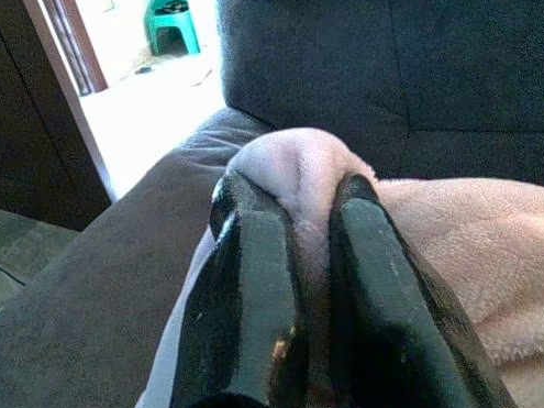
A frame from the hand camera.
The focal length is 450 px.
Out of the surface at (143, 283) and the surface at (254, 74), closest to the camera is the surface at (143, 283).
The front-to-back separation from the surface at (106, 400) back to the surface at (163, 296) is 7.2 cm.
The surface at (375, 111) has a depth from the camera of 58.7 cm.
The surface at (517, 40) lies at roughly 51.8 cm from the camera.
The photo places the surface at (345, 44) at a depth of 57.4 cm.
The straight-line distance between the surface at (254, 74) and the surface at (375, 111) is 18.2 cm.
